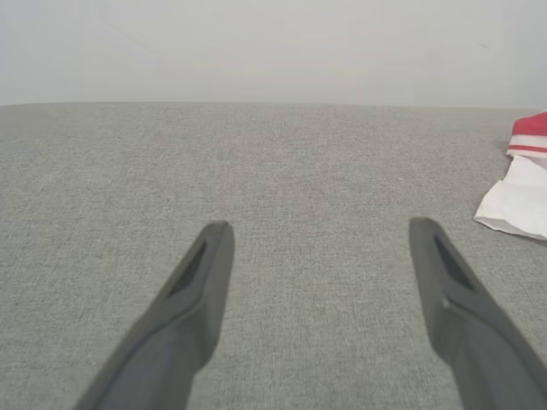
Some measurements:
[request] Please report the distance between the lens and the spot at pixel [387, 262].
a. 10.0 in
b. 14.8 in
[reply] a.
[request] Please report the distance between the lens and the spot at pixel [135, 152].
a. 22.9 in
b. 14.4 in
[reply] b.
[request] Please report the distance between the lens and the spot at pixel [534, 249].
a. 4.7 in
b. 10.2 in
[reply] b.
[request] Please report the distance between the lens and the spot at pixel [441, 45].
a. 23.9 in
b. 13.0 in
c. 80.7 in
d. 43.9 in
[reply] a.
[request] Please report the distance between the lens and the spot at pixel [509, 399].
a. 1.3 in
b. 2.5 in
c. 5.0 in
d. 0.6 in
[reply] b.
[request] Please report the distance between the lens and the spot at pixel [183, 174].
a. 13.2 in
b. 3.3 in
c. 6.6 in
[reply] a.
